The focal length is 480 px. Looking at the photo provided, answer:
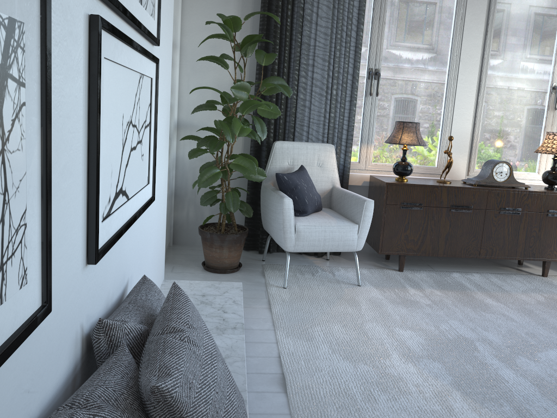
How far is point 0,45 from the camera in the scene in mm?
584

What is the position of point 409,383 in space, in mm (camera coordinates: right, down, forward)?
(500, 743, 1843)

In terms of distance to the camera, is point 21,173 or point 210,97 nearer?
point 21,173

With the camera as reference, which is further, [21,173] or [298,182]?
[298,182]

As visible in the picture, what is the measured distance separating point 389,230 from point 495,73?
150 cm

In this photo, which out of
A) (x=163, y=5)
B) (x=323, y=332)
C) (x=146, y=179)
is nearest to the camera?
(x=146, y=179)

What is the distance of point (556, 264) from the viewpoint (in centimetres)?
375

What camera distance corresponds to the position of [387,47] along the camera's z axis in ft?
11.5

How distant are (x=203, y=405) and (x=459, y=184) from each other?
2.74m

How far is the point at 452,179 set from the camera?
3.67 meters

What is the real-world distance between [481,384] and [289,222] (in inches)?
49.8

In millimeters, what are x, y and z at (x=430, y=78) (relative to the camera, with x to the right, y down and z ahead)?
(1122, -823, 3558)

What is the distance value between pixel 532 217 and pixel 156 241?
2.53 meters

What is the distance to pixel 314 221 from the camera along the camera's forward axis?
2832mm

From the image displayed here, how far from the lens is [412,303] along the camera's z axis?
2680mm

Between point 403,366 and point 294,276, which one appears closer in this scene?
point 403,366

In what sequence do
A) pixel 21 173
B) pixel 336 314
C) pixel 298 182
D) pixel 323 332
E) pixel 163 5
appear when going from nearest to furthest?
1. pixel 21 173
2. pixel 163 5
3. pixel 323 332
4. pixel 336 314
5. pixel 298 182

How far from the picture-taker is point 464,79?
11.7 ft

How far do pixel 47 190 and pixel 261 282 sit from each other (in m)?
2.21

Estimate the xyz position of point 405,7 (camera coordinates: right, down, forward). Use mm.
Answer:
(912, -1305, 3462)

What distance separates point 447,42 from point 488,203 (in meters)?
1.22

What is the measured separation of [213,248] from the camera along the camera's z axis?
2944 millimetres

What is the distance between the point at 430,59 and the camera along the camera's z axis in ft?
11.6
